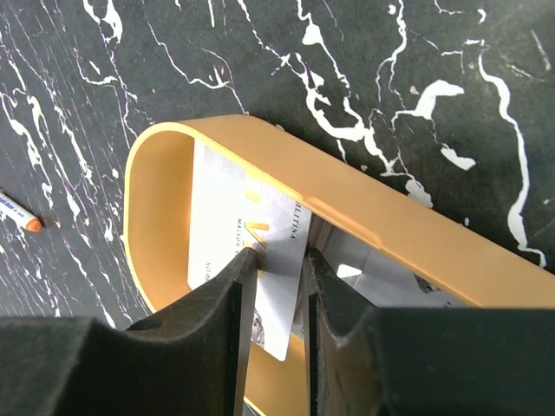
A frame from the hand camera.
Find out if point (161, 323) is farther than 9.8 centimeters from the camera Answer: Nope
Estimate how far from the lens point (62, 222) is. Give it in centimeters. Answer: 32.7 centimeters
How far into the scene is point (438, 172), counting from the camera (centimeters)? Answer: 12.3 centimeters
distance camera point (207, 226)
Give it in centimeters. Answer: 16.7 centimeters
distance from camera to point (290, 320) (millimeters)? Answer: 156 millimeters
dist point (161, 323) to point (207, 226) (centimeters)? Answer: 9.4 centimeters
